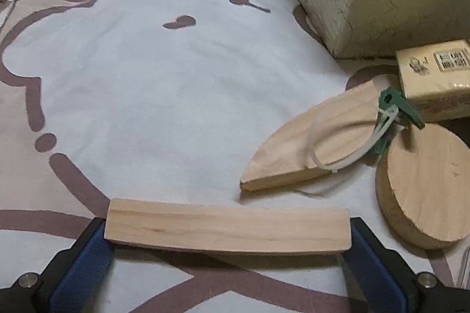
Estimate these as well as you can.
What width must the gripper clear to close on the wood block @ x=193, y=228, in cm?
roughly 1.7 centimeters
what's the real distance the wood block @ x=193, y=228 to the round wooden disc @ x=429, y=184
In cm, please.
roughly 11.0 centimeters
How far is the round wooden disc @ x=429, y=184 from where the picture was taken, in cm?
roughly 10.8 centimeters
